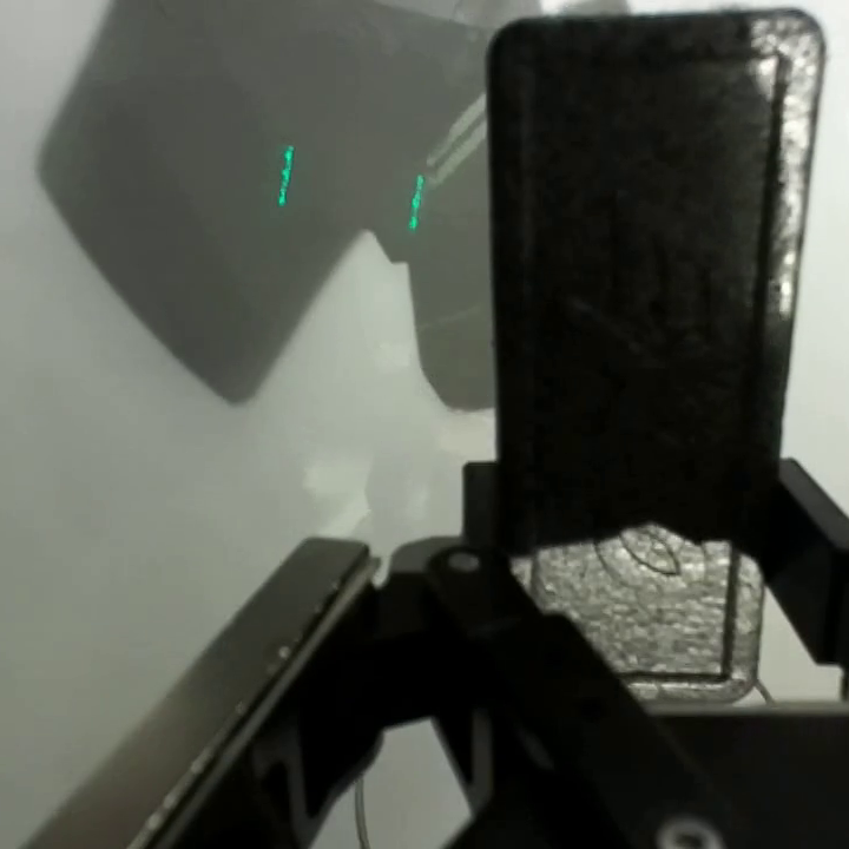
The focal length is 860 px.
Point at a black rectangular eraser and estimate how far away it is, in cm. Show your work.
Pixel: (652, 107)
Edge pixels: (493, 284), (796, 276)
Span in the image = √((796 - 493)² + (284 - 276)²) = 303 px
Real span ≈ 4.7 cm
Distance = focal length × real span / span in the image = 860 × 4.7 / 303 = 13.3 cm
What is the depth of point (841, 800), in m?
0.084
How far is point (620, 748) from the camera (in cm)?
8.0
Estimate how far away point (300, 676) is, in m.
0.098
